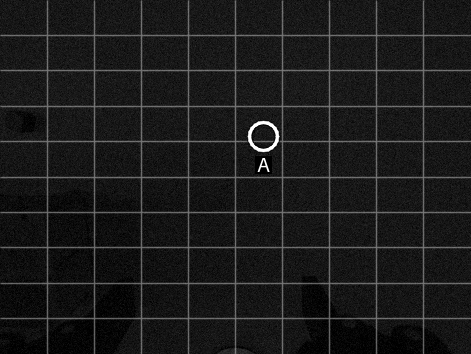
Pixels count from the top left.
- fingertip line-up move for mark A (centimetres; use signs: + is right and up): +6.4, +9.4
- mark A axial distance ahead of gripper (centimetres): 40.1
